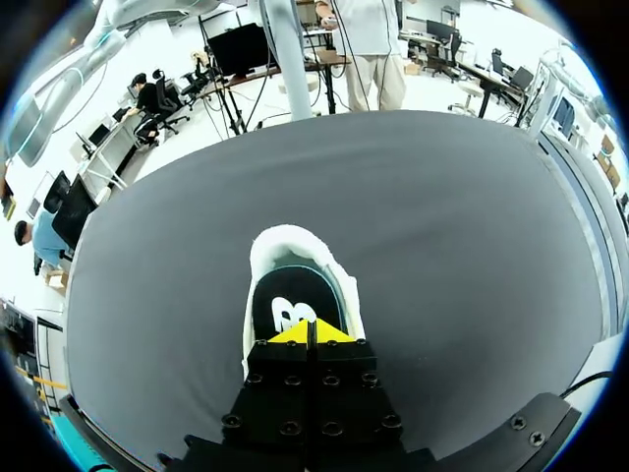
The photo places the white padded sneaker @ (286, 241) at a depth of 11.8 cm.
The distance between the camera and the black printed insole @ (280, 300) comes out to 12.5 cm.
Ranking the point at (428, 254) and the point at (171, 264) by depth, the farther comes out as the point at (171, 264).
The point at (370, 125) is farther from the camera than the point at (413, 319) by 16.3 cm.
The distance from the camera to the point at (208, 271) exceeds that to the point at (414, 265) by 3.2 cm.
Measured point to point, the black printed insole @ (280, 300) and the white padded sneaker @ (286, 241) are 3.8 cm apart.
The 3D distance between the point at (370, 125) and the point at (171, 264) comes to 42.6 cm.
Seen from the camera, the point at (358, 256) lies at a depth of 22.9 cm.
